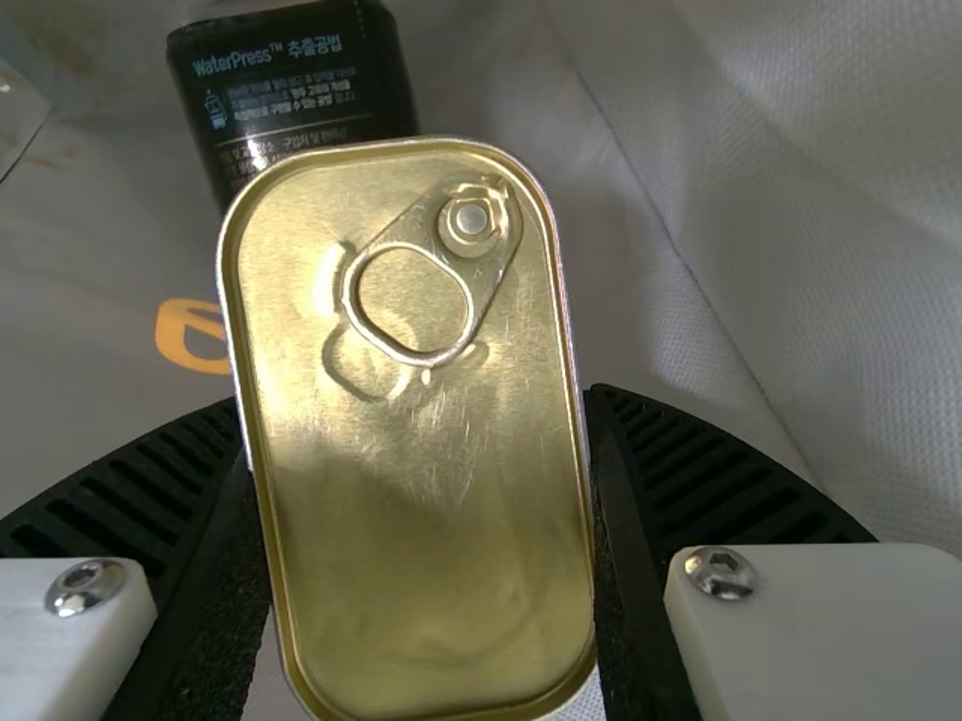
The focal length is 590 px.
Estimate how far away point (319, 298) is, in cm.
9.1
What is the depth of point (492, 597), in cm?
9.4
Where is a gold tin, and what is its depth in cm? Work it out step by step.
Pixel: (393, 293)
Edges: (249, 460), (579, 413)
Size in pixels = sqrt((579 - 249)^2 + (460 - 413)^2) = 333 px
Real size ≈ 5.2 cm
Distance = focal length * real size / size in pixels = 590 * 5.2 / 333 = 9.2 cm
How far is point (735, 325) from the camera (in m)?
0.22
